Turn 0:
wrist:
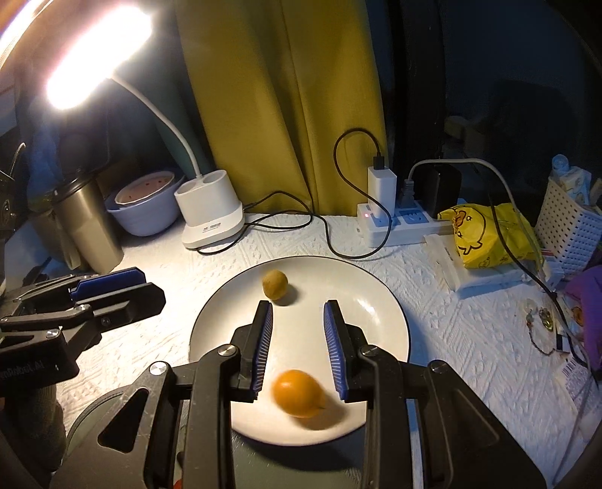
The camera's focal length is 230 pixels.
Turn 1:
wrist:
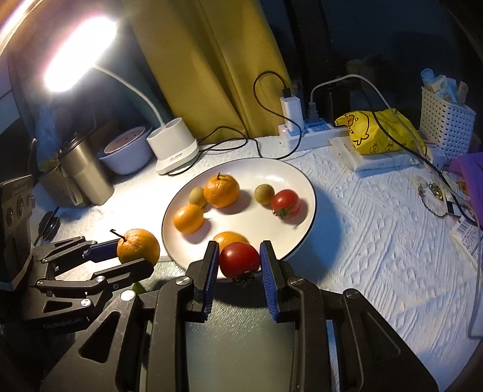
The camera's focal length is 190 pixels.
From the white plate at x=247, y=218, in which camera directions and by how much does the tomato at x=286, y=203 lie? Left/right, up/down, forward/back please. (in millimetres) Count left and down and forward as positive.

[-38, -18, -30]

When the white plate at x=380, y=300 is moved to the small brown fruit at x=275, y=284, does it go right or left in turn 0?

left

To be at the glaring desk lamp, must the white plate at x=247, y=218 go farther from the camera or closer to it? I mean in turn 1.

farther

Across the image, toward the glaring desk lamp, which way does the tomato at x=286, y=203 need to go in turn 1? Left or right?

left

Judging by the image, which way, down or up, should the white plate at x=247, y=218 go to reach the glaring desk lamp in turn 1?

up

